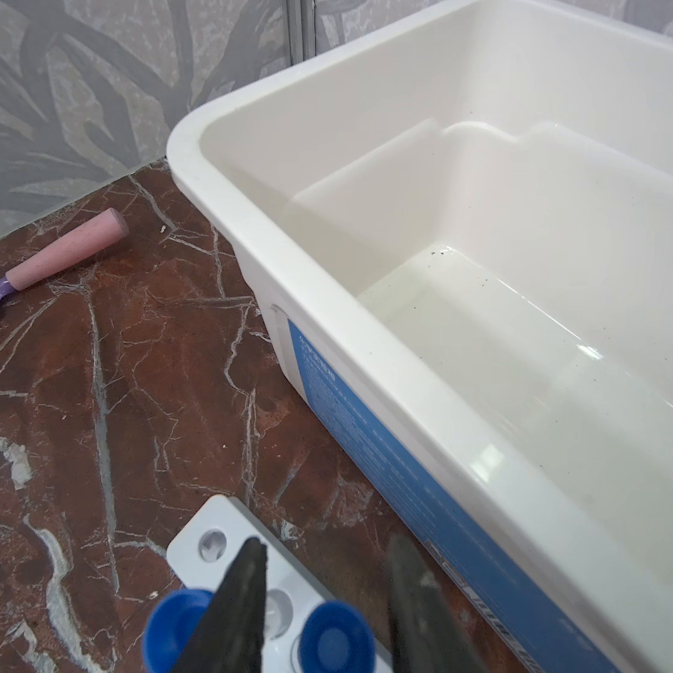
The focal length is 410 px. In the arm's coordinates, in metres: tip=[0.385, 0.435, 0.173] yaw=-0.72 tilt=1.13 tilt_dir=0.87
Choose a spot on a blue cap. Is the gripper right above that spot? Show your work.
Blue cap: at (338, 639)
Spot straight below the gripper: (329, 617)
Gap right in the image: about 0.005 m
Gap up in the image: about -0.015 m
Image right, in the arm's axes = (cos(yaw), sin(yaw)) = (cos(-0.72), sin(-0.72)) = (0.752, -0.659)
Image up, in the arm's axes = (-sin(yaw), cos(yaw)) = (0.659, 0.752)
Move = gap right * image right + gap up * image up = 0.005 * (0.752, -0.659) + (-0.015) * (0.659, 0.752) = (-0.006, -0.015) m
Target = tip + move = (0.385, 0.435) + (-0.006, -0.015) = (0.379, 0.420) m
Length of the move = sqrt((-0.006)^2 + (-0.015)^2) = 0.016 m
Lined up (within 0.02 m)? 0.016 < 0.02, so yes
